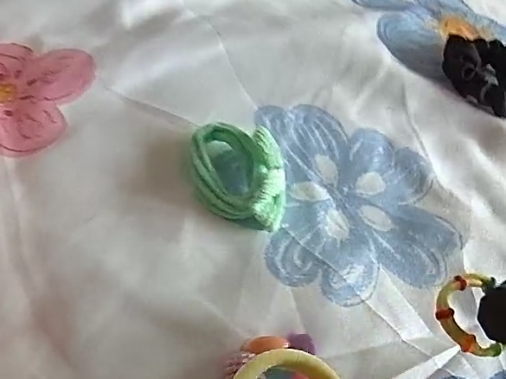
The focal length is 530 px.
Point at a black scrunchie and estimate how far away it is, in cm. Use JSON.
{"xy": [486, 73], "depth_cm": 28.8}
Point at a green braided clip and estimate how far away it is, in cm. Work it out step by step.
Location: (236, 170)
Edges: (191, 177), (285, 177)
Size in the image = 285 − 191 = 94 px
Real size ≈ 3.8 cm
Distance = focal length × real size ÷ size in the image = 530 × 3.8 ÷ 94 = 21.4 cm
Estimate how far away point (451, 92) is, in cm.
28.4
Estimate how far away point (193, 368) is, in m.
0.174
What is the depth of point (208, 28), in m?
0.270
